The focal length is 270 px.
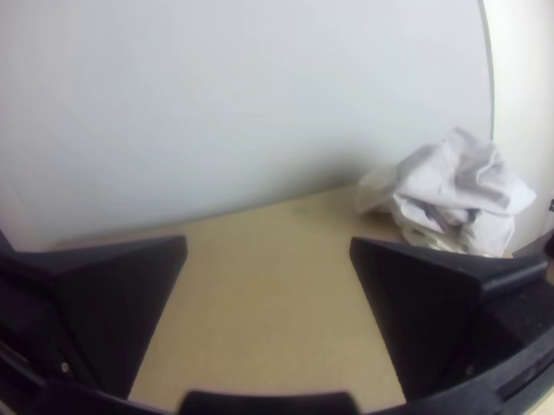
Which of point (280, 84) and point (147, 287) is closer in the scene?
point (147, 287)

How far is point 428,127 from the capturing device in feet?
1.92

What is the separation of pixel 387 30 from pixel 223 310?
645 mm

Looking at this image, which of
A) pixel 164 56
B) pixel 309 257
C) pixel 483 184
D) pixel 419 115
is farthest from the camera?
pixel 419 115

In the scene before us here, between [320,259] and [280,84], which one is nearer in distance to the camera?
[320,259]

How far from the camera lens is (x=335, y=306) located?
1.102 ft

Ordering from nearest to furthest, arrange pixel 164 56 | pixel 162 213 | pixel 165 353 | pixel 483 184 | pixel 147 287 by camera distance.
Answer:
1. pixel 147 287
2. pixel 483 184
3. pixel 165 353
4. pixel 164 56
5. pixel 162 213

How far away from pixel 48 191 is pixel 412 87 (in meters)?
1.24

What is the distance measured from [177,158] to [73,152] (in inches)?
14.83

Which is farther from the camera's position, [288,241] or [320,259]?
[288,241]

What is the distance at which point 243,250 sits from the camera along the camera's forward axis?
0.48m

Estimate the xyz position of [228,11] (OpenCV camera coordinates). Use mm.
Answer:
(-103, -412, 438)

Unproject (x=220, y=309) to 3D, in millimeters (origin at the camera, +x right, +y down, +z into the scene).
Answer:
(-86, 161, 385)

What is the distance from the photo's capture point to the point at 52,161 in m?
0.65

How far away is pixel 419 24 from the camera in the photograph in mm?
434

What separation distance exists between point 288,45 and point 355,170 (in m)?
0.36

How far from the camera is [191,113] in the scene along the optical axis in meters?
0.58

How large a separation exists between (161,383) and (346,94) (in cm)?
65.6

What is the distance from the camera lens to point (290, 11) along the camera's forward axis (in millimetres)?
441

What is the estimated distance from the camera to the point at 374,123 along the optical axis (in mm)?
586

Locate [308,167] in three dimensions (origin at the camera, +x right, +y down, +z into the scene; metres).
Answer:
(0.081, -0.101, 0.659)

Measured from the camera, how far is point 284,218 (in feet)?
1.74

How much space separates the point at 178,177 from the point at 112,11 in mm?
488
